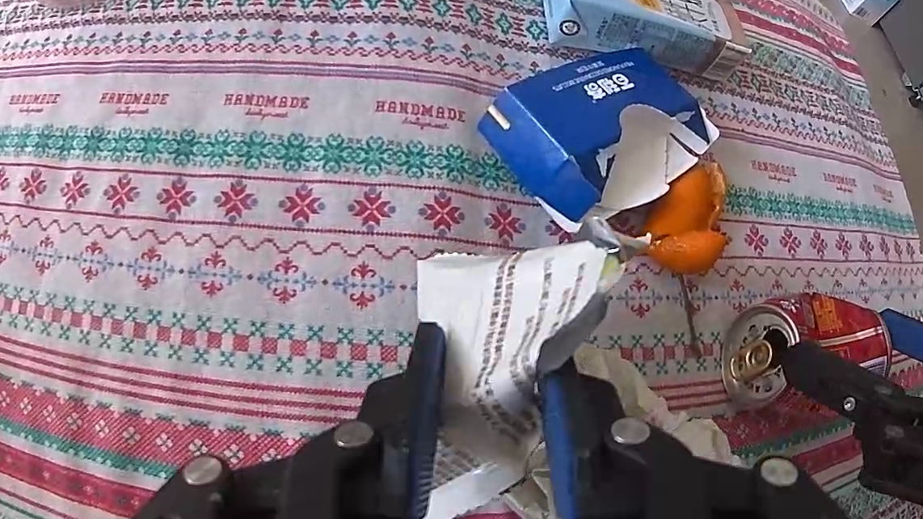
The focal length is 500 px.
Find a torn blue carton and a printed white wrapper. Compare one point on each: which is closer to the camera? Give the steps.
Torn blue carton: pixel (593, 134), depth ~ 20.8 cm
Printed white wrapper: pixel (499, 310), depth ~ 10.7 cm
Compare the depths: 10.7 < 20.8
Closer to the camera: printed white wrapper
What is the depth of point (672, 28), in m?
0.243
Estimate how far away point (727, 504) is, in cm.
6.3
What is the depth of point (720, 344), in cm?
21.5
